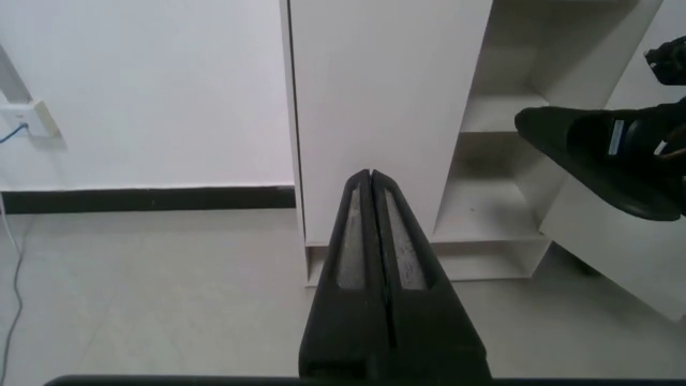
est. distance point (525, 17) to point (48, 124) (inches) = 27.3
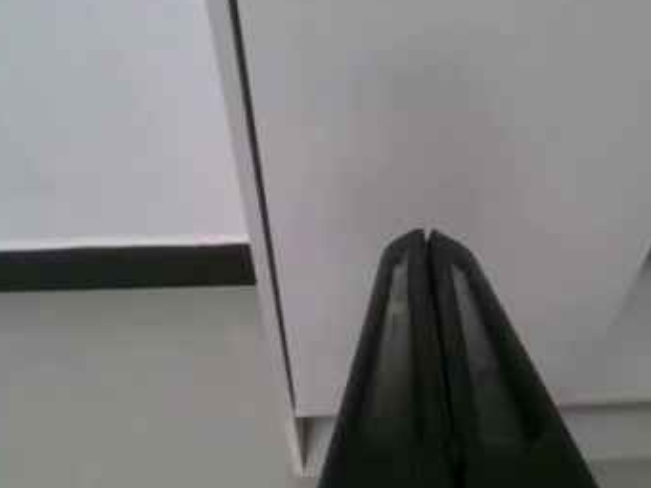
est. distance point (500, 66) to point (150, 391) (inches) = 14.9
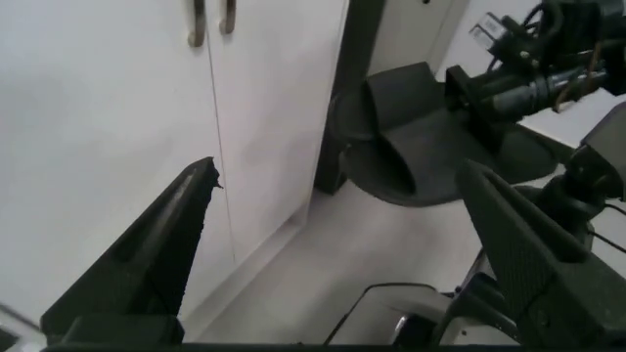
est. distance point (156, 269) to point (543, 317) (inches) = 3.8
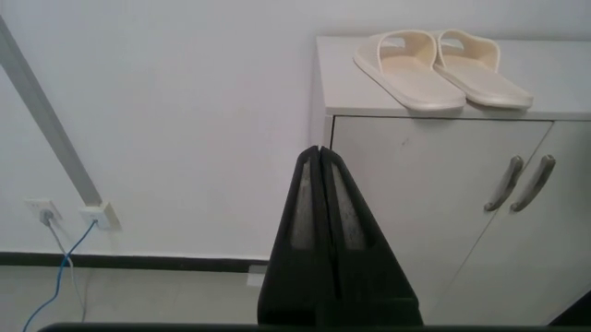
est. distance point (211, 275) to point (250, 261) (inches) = 3.9
